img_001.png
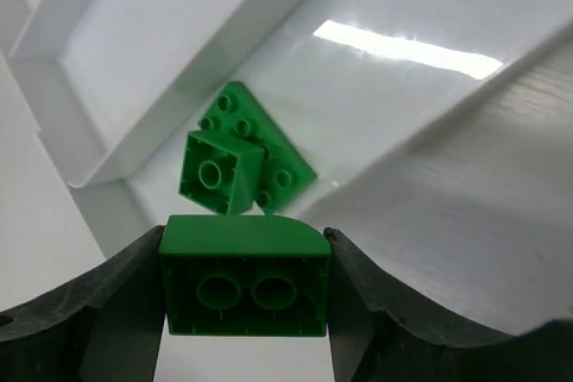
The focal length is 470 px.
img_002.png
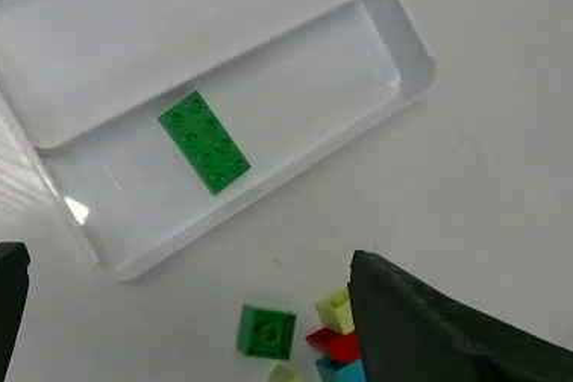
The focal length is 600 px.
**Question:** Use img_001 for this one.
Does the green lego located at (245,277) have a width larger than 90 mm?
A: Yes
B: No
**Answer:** B: No

